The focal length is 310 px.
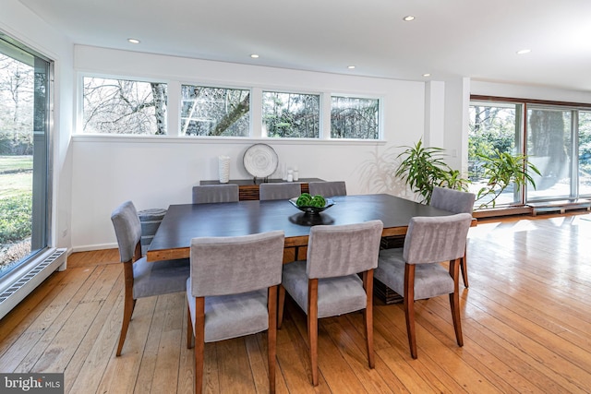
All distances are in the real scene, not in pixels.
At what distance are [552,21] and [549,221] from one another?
13.2ft

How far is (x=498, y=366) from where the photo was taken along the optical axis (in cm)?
186

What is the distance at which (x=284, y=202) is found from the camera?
9.84ft

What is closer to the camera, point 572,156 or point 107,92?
point 107,92

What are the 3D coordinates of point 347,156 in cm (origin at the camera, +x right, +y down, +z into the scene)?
(84, -65, 499)

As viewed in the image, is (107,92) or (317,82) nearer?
(107,92)

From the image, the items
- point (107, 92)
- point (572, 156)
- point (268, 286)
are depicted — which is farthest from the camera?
point (572, 156)

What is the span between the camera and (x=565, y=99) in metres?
6.44

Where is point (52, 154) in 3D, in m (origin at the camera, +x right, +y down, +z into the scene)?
(-2.49, -0.44, 3.18)

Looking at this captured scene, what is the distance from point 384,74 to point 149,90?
3.43m

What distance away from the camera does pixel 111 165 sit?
3900mm

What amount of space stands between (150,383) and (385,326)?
158cm

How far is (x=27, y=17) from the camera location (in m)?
2.69

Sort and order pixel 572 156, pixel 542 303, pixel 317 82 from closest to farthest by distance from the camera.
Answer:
pixel 542 303
pixel 317 82
pixel 572 156

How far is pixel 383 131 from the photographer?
17.1 ft

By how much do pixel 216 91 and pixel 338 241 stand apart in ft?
11.3

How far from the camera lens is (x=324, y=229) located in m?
1.66

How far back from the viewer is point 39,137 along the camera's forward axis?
9.86 ft

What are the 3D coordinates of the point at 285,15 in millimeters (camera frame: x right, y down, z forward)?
(-88, -1648, 2816)

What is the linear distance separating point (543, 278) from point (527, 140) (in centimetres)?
413

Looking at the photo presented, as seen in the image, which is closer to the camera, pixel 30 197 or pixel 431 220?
pixel 431 220

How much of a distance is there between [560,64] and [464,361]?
466 centimetres

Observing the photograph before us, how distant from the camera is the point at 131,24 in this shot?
3031 mm
